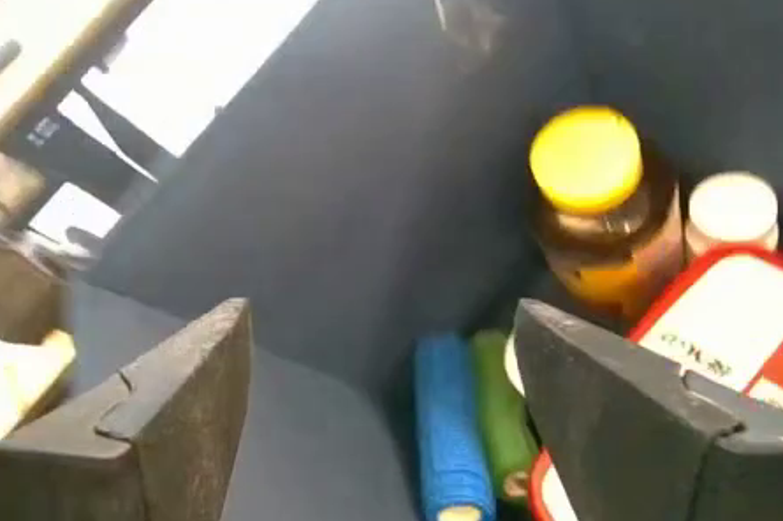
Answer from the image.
Starting above the blue tube at x=447, y=432, does the gripper need to move right in the image to reach the amber yellow-capped bottle at x=600, y=194?
yes
The amber yellow-capped bottle at x=600, y=194 would vanish from the frame earliest under a pan in which direction, right or left?
left
If the screen darkens row by row starting at the top, which of the amber yellow-capped bottle at x=600, y=194 or the blue tube at x=447, y=432 goes dark first?
the amber yellow-capped bottle
Suppose someone nudged the blue tube at x=447, y=432 farther from the gripper. In the camera's view, would it shift left or right?
right
As seen from the camera, a string stretched from the green tube at x=498, y=416 to the gripper would run in which direction, right or left?
left
To come at the white bottle at x=734, y=213 from its side facing away from the gripper, should you approach it from its left or right, in the camera's view?
right
